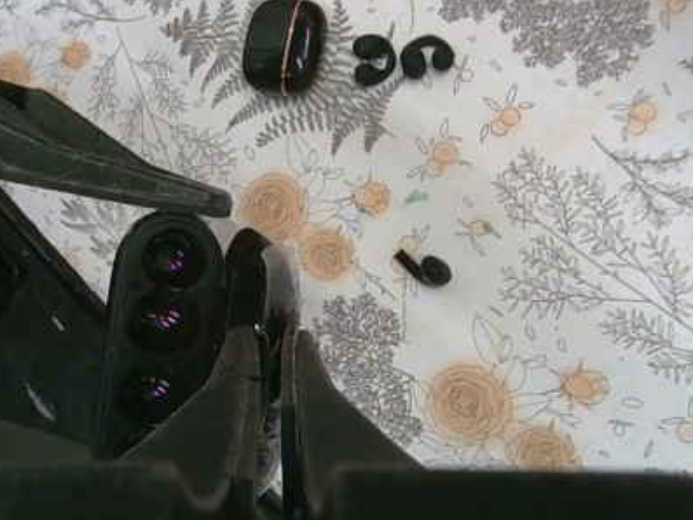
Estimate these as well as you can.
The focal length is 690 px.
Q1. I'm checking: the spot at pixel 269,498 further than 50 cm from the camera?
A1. no

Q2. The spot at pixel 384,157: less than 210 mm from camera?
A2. no

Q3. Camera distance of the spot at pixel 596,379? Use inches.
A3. about 13.2 in

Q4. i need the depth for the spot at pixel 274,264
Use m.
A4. about 0.149 m

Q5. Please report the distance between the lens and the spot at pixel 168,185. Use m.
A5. about 0.151 m

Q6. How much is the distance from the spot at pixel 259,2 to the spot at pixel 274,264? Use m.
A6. about 0.292 m

